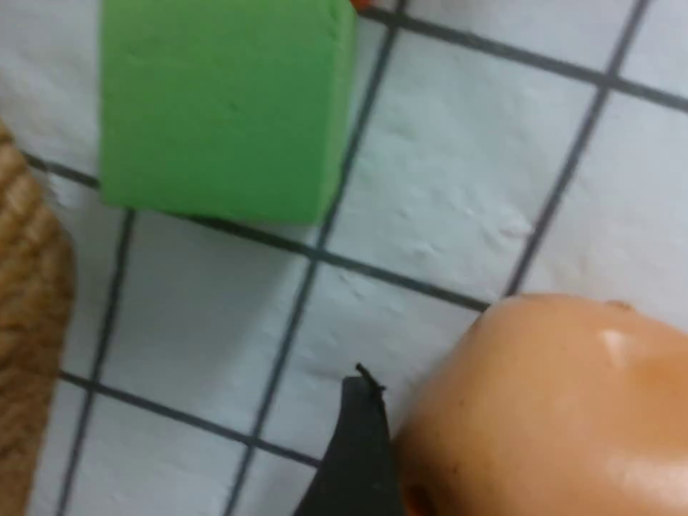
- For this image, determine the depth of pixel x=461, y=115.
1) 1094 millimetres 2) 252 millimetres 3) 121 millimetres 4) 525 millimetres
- 3) 121 millimetres
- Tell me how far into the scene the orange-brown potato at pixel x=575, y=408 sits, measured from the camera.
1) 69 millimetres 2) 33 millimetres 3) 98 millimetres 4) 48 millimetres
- 3) 98 millimetres
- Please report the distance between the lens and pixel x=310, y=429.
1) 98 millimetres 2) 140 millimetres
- 2) 140 millimetres
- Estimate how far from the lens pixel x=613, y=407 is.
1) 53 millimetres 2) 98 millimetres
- 2) 98 millimetres
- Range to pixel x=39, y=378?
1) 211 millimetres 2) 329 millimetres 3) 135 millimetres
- 3) 135 millimetres
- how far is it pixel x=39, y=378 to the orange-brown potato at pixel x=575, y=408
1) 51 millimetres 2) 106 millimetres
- 2) 106 millimetres
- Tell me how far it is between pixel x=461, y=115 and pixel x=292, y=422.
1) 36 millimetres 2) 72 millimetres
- 2) 72 millimetres
